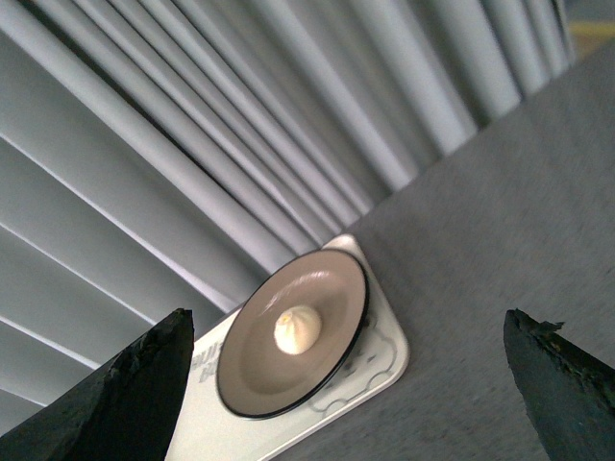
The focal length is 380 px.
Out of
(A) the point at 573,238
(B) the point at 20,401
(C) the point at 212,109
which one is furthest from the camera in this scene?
(B) the point at 20,401

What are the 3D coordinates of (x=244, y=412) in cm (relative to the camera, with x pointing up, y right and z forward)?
(-18.4, -6.6, 39.6)

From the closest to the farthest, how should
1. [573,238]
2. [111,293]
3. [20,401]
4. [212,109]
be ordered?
[573,238]
[212,109]
[111,293]
[20,401]

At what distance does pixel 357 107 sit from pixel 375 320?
28.2 centimetres

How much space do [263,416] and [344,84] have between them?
40.5 centimetres

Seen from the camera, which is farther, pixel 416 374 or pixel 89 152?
pixel 89 152

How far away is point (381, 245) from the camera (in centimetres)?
52.1

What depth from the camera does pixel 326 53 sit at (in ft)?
1.57

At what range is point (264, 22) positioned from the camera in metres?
0.47

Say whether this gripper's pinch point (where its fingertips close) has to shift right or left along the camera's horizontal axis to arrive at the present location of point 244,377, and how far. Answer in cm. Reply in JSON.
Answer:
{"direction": "left", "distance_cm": 8.3}

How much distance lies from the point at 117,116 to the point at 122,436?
497 mm

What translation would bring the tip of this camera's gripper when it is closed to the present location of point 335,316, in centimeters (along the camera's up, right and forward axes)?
(-7.0, 2.4, 33.7)

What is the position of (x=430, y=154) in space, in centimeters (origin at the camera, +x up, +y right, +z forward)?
(12.6, 19.0, 59.3)

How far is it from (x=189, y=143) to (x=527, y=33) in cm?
45.8

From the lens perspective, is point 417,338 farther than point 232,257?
No

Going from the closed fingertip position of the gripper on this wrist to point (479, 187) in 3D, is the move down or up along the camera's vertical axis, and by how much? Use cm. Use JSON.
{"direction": "up", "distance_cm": 8.2}

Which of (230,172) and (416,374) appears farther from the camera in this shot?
(230,172)

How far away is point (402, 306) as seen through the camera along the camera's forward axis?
422 mm

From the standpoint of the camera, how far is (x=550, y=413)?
0.08m

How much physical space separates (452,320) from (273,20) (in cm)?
40.5

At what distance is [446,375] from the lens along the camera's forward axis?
0.34 m

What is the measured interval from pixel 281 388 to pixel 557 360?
0.37m

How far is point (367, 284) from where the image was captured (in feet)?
1.34

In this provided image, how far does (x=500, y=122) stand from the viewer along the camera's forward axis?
534 mm

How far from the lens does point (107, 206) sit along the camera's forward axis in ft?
1.76

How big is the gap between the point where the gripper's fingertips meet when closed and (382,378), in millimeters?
301

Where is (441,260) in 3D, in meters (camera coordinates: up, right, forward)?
(-0.029, 0.151, 0.432)
